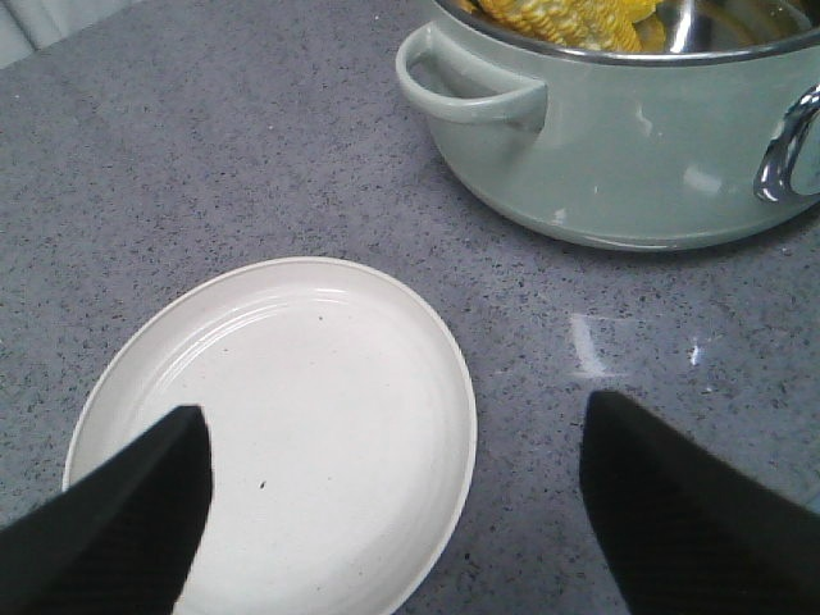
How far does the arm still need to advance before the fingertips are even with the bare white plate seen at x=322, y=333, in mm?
208 mm

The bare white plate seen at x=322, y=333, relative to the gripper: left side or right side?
Left

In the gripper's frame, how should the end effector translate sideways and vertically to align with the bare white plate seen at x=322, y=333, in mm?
Left by 37 mm, down by 82 mm

